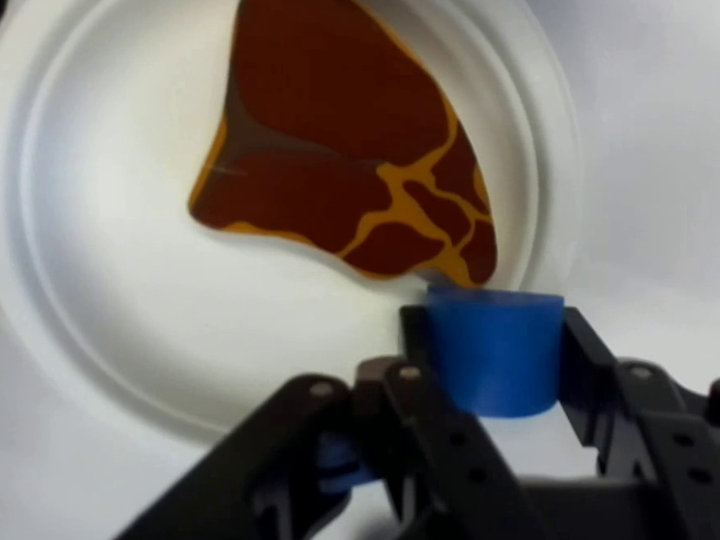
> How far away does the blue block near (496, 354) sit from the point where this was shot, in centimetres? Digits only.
14.4
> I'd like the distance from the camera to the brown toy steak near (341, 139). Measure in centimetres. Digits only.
16.4
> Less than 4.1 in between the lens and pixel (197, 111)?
no
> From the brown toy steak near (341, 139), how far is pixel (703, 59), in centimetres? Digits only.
9.5
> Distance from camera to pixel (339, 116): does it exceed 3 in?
yes
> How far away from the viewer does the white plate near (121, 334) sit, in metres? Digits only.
0.181
